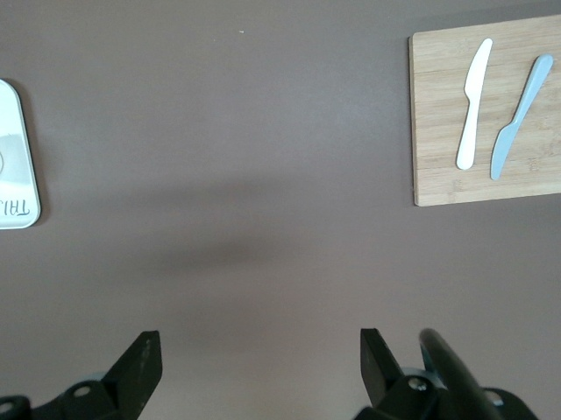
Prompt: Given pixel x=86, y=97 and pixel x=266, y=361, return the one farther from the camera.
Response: pixel x=266, y=361

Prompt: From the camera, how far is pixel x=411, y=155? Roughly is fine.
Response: 49 cm

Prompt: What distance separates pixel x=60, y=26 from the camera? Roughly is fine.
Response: 47 cm

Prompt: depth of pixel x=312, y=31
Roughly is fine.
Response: 46 cm

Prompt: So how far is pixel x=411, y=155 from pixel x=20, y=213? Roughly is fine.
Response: 60 cm

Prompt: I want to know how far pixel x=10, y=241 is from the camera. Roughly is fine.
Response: 53 cm

